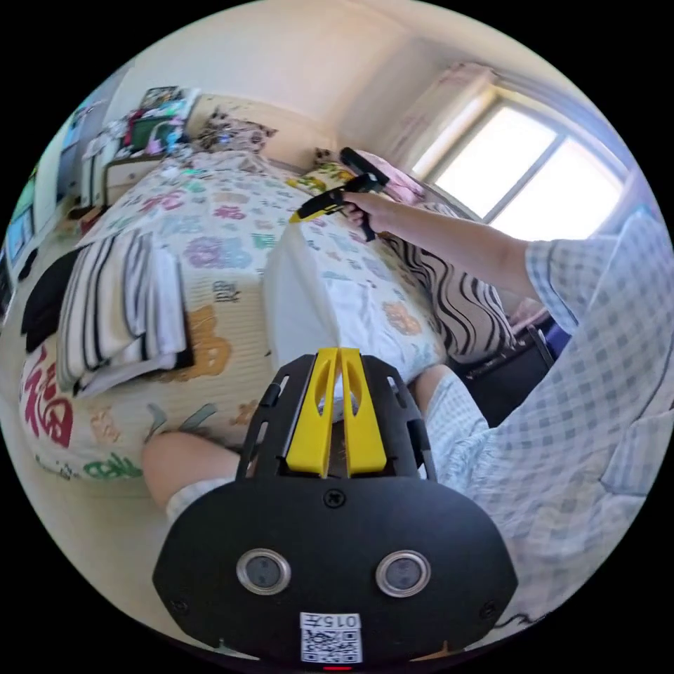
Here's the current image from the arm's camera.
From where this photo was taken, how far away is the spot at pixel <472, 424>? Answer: about 0.429 m
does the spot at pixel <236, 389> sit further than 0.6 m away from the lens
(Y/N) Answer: N
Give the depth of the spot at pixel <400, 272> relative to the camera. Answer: about 1.122 m
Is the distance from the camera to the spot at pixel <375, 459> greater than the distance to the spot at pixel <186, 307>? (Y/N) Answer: N
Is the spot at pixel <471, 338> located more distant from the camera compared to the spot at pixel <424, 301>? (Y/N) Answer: N
